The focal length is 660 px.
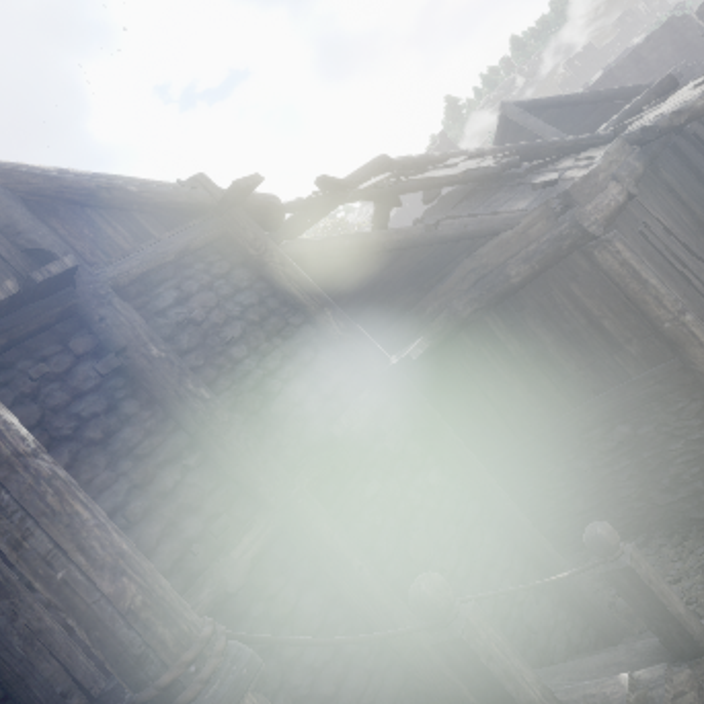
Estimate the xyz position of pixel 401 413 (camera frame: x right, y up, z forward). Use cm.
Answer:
(59, -72, 813)

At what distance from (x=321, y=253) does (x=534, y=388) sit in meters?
4.34

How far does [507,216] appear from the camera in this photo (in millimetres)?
10014

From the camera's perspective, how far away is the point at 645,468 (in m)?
10.3

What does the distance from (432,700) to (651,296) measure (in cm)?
592

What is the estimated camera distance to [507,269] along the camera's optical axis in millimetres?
10160

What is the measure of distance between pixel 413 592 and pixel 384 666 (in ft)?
7.90

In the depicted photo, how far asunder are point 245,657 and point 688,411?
327 inches

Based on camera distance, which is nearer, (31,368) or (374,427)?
(31,368)

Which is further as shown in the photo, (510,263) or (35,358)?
(510,263)

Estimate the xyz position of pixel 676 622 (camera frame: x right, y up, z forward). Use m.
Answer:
(2.70, -2.24, 5.76)

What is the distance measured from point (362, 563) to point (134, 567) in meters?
3.73

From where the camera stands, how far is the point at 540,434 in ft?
36.2

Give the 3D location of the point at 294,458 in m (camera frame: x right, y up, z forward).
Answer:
(-0.60, -1.08, 6.91)

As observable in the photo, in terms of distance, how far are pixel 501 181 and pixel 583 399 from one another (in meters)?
4.53

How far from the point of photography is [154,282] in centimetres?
704

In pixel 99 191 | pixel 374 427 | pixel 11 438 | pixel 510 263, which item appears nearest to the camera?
pixel 11 438

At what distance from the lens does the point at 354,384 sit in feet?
26.4

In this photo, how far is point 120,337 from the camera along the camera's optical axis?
627 cm

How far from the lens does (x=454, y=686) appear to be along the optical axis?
6544 mm

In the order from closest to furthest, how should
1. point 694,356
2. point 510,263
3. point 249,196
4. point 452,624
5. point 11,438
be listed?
point 11,438
point 452,624
point 249,196
point 694,356
point 510,263

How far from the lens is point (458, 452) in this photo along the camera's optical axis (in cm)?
841

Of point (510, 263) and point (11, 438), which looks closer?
point (11, 438)
